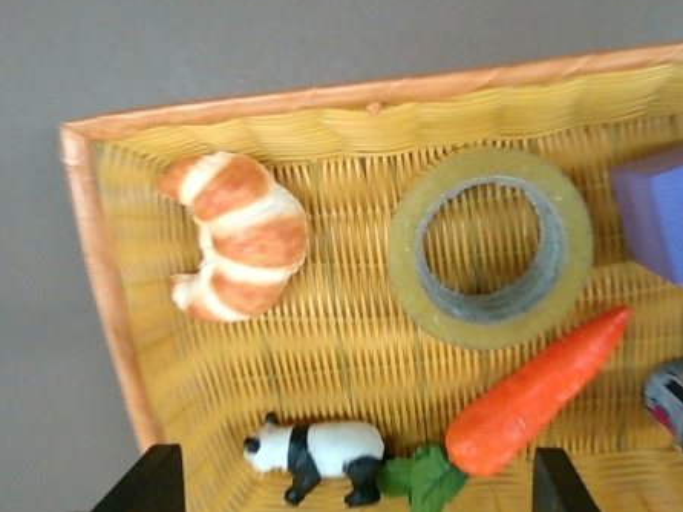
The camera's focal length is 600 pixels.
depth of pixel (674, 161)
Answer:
Roughly 30.1 centimeters
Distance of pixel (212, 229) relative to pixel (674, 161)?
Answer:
Roughly 25.3 centimeters
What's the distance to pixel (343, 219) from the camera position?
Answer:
Roughly 36.9 centimeters
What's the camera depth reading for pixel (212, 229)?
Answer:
Roughly 33.5 centimeters
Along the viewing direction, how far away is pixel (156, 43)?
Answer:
Roughly 36.5 centimeters
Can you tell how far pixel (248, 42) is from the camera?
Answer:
Roughly 35.9 centimeters
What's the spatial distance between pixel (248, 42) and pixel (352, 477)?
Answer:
Roughly 27.3 centimeters
